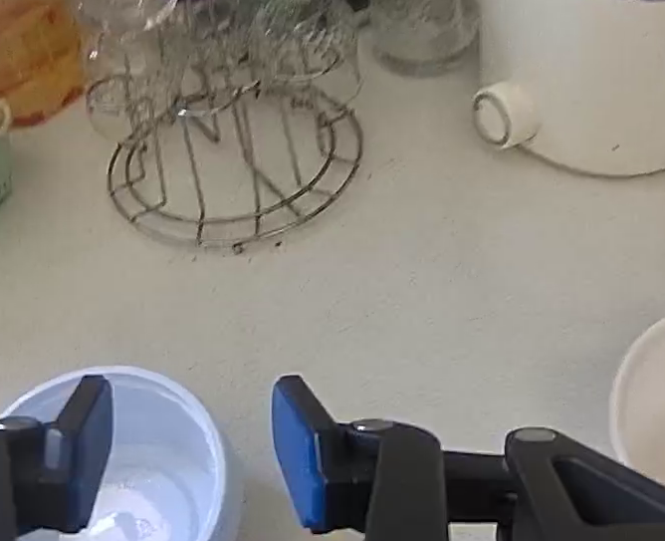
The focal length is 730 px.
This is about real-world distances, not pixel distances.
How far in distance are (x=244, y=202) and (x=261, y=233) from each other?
0.032 m

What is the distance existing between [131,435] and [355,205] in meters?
0.195

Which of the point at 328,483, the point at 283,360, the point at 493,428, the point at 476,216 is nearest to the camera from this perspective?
the point at 328,483

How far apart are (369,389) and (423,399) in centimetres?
2.7

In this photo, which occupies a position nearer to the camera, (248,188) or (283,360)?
(283,360)

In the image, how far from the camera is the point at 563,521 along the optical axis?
0.071 metres

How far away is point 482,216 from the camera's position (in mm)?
428

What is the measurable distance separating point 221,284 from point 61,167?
174 mm

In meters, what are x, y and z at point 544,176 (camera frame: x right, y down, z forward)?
(0.133, -0.056, 0.444)

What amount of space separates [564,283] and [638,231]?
6.4cm

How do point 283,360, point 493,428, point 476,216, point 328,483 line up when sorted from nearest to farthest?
point 328,483, point 493,428, point 283,360, point 476,216

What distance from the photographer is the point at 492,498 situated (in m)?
0.091

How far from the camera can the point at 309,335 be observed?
380 millimetres

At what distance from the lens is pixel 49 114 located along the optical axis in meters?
0.540

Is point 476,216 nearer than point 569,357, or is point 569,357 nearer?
point 569,357

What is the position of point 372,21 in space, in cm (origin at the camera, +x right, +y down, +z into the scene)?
(3.4, -18.0, 51.9)

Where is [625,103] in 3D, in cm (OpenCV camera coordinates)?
(17.1, -9.0, 39.1)

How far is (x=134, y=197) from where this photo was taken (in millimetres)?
452

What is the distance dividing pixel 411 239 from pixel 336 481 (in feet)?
1.082

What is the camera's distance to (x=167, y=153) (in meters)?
0.490

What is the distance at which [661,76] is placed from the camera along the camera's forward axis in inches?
14.79

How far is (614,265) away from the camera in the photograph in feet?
1.291

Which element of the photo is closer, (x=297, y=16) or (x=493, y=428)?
(x=493, y=428)
